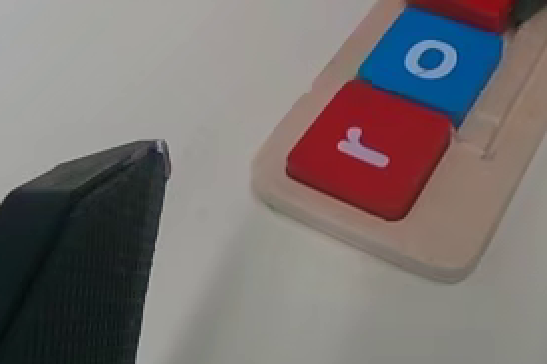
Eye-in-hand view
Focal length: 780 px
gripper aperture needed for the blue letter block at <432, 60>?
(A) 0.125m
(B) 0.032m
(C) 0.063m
B
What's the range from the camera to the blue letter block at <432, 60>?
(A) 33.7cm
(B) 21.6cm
B
